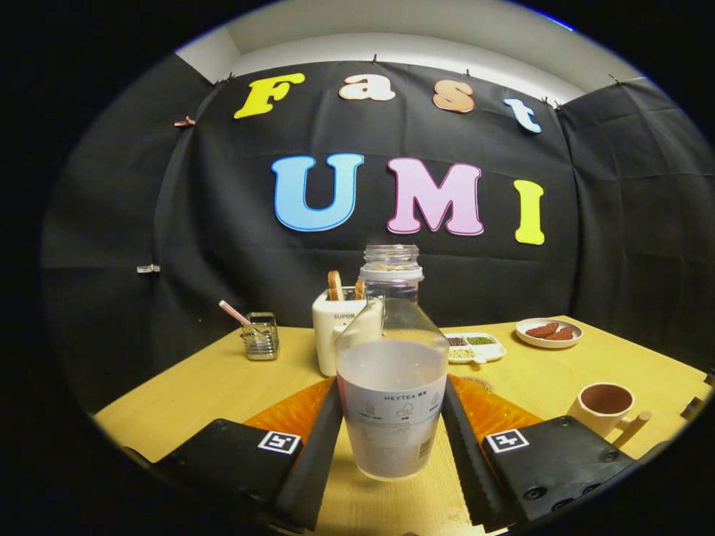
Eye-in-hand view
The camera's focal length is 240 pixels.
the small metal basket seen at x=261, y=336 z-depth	20 in.
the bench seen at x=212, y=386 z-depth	15 in.
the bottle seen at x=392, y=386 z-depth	4 in.
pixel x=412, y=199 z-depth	30 in.
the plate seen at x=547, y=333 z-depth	19 in.
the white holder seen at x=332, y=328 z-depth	16 in.
